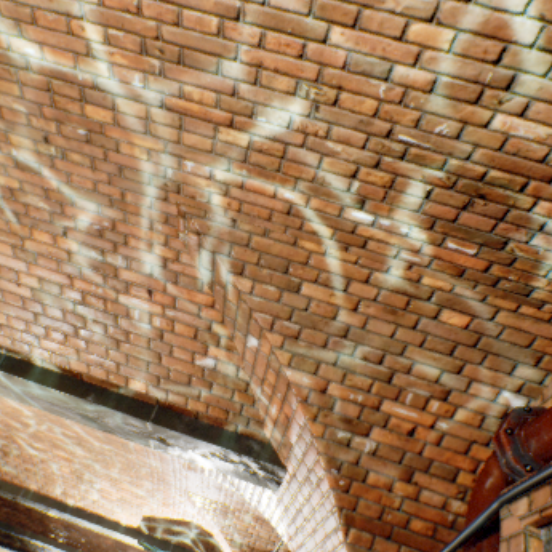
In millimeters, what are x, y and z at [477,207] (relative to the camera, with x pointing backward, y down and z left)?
(-2156, -273, -819)

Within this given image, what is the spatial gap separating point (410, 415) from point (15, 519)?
12112 millimetres

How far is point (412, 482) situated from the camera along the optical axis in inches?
117

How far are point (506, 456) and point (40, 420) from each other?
5421 millimetres

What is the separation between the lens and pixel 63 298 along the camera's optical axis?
3.33m

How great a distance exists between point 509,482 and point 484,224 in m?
1.26

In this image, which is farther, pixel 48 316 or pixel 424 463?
pixel 48 316

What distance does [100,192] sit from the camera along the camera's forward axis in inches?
106

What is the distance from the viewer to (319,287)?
267 centimetres

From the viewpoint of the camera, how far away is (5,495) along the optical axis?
796cm

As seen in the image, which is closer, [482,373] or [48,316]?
[482,373]

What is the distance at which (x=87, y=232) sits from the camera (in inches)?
115

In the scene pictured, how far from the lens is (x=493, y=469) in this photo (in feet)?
8.27

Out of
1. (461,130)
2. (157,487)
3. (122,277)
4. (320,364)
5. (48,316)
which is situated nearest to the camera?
(461,130)

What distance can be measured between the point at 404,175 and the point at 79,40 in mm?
1415

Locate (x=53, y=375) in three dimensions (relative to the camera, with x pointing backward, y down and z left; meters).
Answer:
(-3.79, 0.77, 1.70)

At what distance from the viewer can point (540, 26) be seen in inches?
63.0

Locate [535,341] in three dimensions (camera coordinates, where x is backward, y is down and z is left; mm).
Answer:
(-2560, 332, -1265)

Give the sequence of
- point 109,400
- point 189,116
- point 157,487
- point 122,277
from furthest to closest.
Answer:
point 157,487 → point 109,400 → point 122,277 → point 189,116

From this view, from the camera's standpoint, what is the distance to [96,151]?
8.18 feet

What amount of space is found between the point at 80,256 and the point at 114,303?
0.37 meters

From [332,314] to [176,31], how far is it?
5.00ft

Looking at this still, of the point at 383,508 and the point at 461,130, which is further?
the point at 383,508
